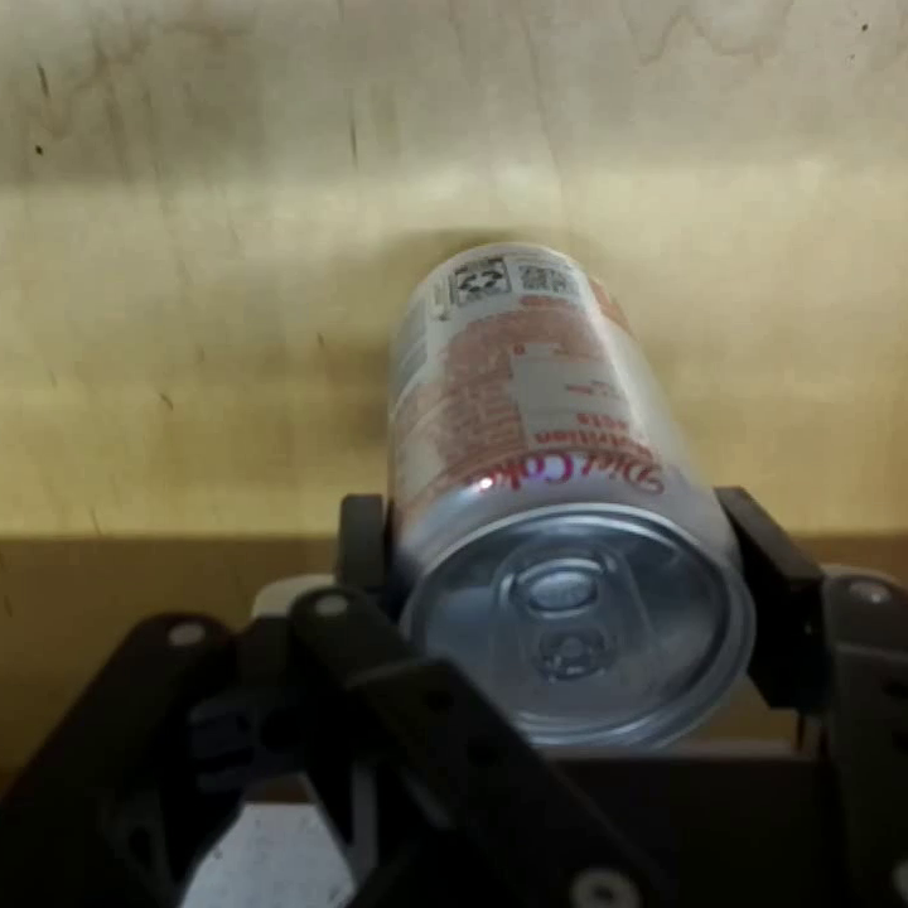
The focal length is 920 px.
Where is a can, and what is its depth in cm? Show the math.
Position in the image: (531, 391)
Opposite edges: (396, 585), (681, 437)
Span in the image = sqrt((681 - 396)^2 + (585 - 437)^2) = 321 px
Real span: about 5.5 cm
Depth = focal length * real span / span in the image = 920 * 5.5 / 321 = 15.8 cm
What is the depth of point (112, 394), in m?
0.261
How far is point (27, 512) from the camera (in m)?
0.283
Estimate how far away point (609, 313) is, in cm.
19.3
